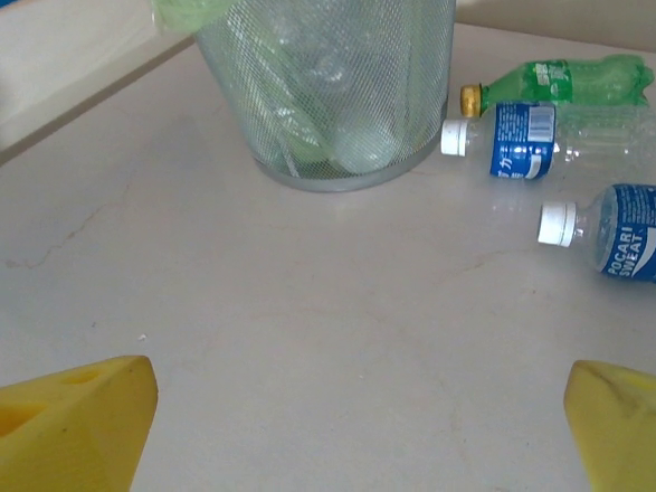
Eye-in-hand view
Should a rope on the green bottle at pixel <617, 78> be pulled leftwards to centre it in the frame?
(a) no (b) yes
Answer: b
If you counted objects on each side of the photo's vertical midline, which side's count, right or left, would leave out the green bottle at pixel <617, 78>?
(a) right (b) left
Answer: b
